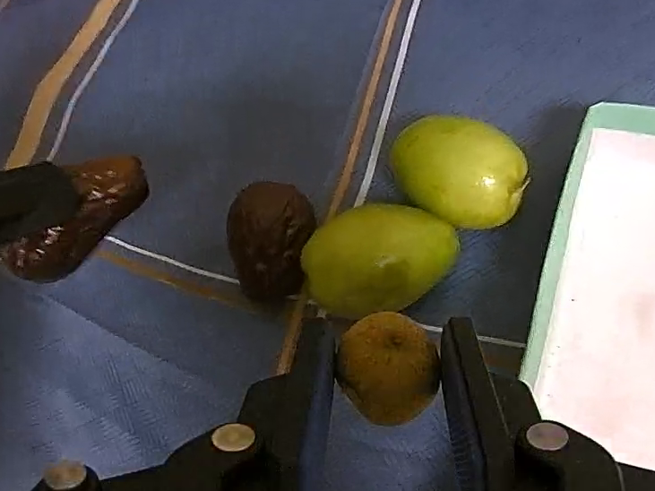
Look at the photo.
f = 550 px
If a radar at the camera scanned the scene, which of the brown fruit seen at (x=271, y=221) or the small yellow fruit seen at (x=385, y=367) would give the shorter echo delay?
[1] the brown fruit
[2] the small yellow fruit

2

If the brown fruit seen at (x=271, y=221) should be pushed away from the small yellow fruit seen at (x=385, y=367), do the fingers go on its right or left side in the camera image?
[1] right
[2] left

1

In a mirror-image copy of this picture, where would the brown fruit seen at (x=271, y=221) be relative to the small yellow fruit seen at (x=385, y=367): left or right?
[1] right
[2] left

1

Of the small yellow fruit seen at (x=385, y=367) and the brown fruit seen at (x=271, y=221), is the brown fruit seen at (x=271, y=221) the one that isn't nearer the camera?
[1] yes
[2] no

1

